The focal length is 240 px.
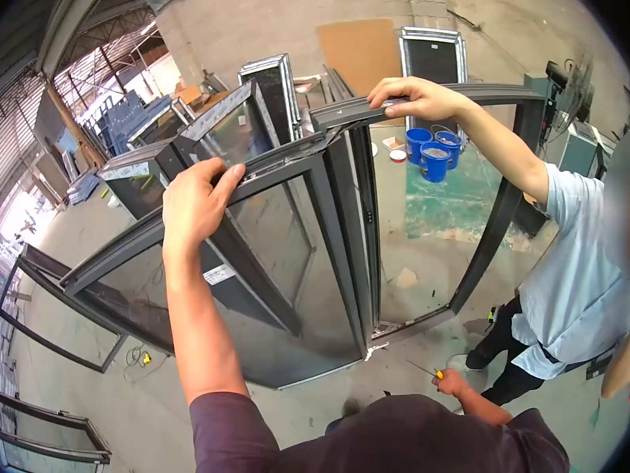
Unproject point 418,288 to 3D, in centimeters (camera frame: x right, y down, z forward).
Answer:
(70.0, 34.3, 150.1)

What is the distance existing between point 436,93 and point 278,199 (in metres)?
1.094

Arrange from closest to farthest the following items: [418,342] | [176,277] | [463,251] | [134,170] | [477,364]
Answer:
[176,277] < [134,170] < [477,364] < [418,342] < [463,251]

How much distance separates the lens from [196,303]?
0.280 meters

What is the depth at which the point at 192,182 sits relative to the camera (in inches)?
10.77

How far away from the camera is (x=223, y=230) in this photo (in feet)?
2.807

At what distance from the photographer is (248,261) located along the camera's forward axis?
0.980 metres

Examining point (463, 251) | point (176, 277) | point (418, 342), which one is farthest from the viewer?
point (463, 251)

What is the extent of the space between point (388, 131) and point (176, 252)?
9.285ft

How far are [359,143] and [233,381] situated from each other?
20.40 inches

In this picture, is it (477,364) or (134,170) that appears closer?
(134,170)

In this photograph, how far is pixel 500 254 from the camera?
138.5 cm

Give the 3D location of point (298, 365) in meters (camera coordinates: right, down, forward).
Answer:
(-0.095, 0.776, 1.312)

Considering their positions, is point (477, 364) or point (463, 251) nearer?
point (477, 364)

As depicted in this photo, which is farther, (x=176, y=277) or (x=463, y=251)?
(x=463, y=251)

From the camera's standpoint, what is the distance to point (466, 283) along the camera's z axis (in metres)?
1.050

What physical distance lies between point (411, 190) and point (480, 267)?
1.308 meters

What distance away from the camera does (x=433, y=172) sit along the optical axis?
1.955m

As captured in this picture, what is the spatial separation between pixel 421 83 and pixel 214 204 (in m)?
0.342

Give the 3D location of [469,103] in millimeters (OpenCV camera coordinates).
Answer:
(247, -212, 284)

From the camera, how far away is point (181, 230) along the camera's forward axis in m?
0.267

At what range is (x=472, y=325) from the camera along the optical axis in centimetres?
126.0

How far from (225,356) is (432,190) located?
224.0 centimetres
